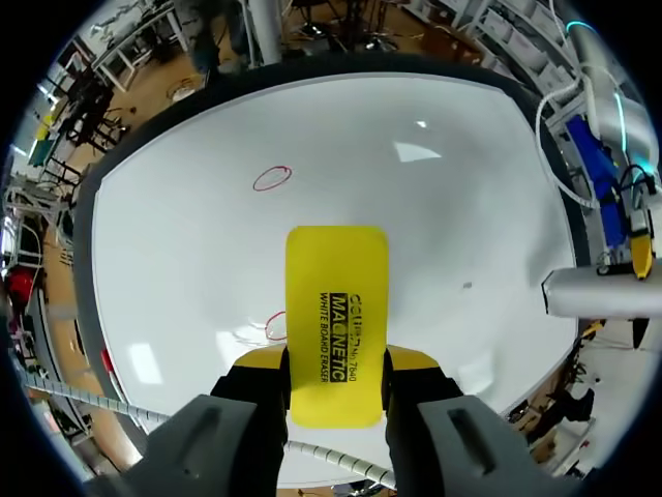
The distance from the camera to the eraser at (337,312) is 94 mm.
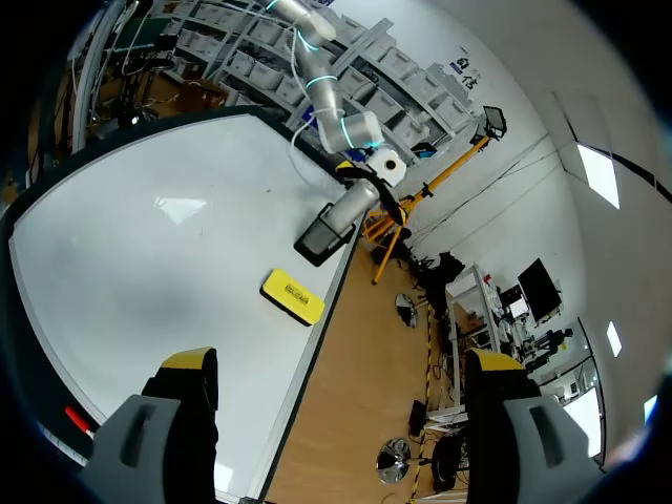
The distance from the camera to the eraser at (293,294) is 358 mm.
